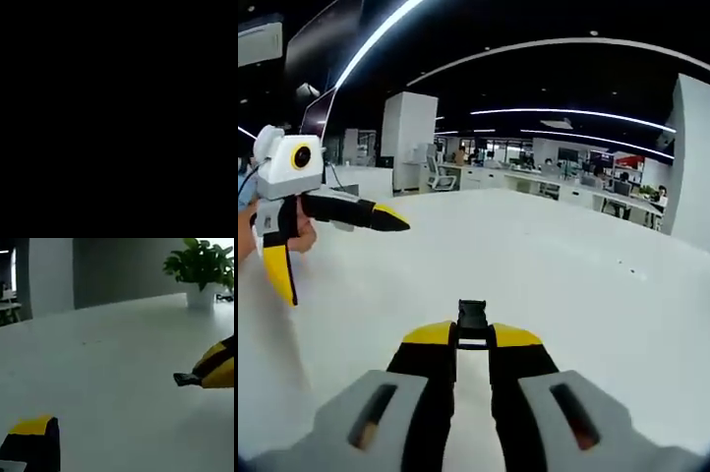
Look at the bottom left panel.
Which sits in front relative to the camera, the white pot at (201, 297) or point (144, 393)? point (144, 393)
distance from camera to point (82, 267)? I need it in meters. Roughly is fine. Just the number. 3.26
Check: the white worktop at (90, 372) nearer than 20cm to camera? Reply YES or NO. NO
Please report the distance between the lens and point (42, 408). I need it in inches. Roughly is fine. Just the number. 10
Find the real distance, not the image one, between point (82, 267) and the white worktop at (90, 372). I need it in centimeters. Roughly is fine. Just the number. 335
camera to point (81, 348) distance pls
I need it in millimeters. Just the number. 453
